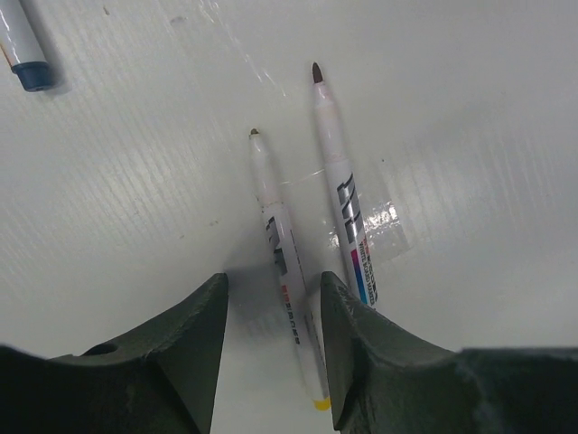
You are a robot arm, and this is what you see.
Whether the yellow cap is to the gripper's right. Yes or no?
Yes
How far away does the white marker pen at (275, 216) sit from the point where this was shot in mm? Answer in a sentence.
The camera depth at the white marker pen at (275, 216) is 138 millimeters.
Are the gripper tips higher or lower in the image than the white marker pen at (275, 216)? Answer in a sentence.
The gripper tips are lower in the image.
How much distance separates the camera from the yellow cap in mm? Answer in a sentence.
The range from the camera to the yellow cap is 169 millimeters.
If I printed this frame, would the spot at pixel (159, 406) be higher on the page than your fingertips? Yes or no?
No.
